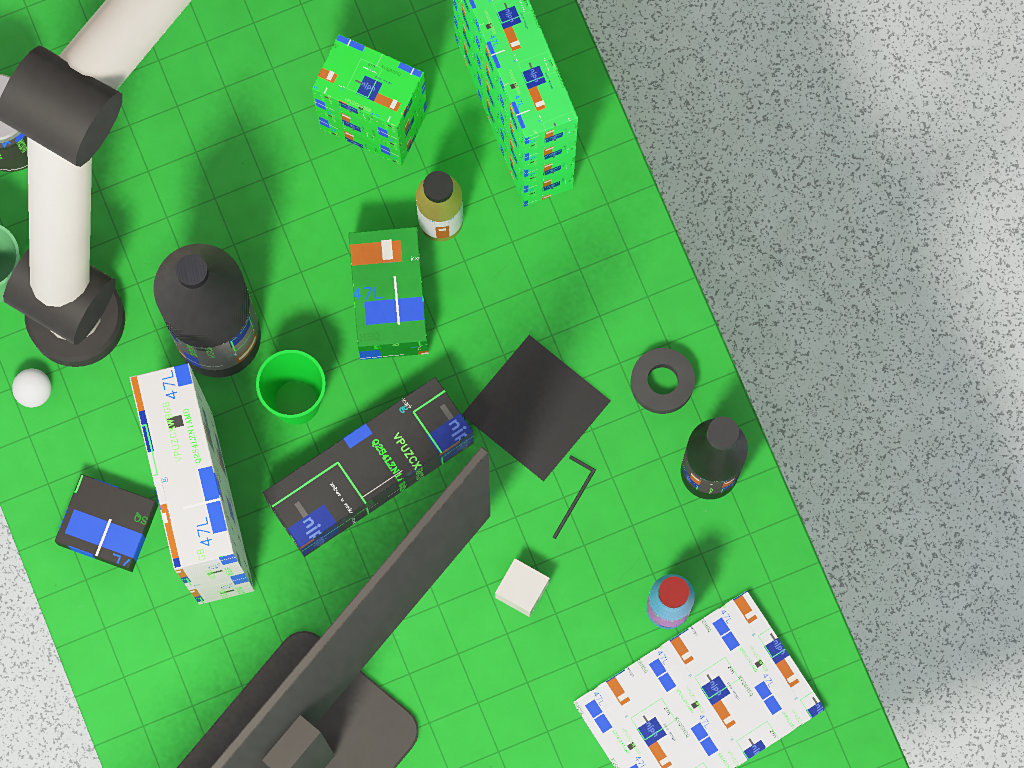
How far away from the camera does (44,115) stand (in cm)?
301.5

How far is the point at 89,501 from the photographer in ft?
11.469

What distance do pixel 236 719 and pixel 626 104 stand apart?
1.150 meters

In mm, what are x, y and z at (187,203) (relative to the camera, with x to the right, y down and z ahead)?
(-339, -188, 3586)

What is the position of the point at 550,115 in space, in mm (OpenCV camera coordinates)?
(37, -259, 3316)

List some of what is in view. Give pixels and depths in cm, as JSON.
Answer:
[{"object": "bottle", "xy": [439, 206], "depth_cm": 346.0}, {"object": "box", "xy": [520, 93], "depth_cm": 332.0}]

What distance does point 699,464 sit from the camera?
3384mm

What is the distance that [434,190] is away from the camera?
3439mm

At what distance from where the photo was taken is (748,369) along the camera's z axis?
4.231m

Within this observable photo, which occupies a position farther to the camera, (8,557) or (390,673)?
(8,557)

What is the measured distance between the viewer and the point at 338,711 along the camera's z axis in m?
3.477

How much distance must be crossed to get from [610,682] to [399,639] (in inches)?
8.64

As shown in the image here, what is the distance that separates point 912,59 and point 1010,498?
22.31 inches

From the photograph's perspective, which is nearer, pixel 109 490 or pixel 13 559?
pixel 109 490

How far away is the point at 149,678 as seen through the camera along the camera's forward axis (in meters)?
3.493

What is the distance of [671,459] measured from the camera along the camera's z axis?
139.21 inches

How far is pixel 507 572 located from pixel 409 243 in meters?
0.350
